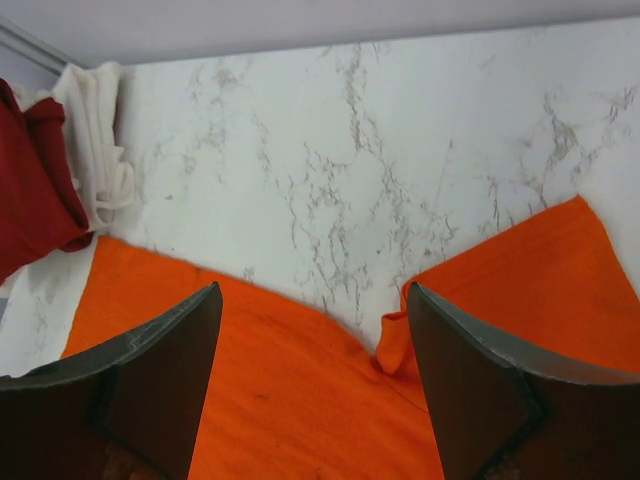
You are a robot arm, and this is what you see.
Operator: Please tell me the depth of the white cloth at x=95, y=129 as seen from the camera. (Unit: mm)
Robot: Approx. 476 mm
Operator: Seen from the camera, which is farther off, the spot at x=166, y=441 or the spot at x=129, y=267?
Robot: The spot at x=129, y=267
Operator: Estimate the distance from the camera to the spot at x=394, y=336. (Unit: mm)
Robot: Approx. 263 mm
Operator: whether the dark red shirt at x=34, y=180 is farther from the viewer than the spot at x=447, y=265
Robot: Yes
